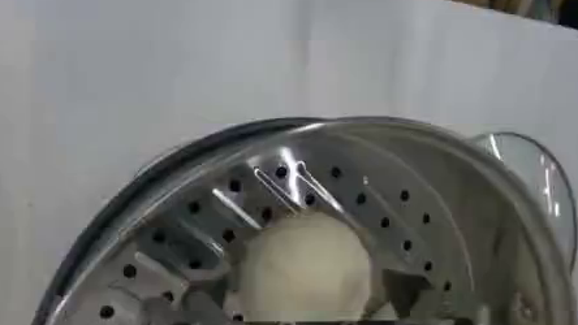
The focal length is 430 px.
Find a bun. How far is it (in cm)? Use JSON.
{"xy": [305, 273], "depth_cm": 20.4}
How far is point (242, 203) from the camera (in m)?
0.232
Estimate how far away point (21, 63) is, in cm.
31.2
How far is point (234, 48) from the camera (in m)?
0.372
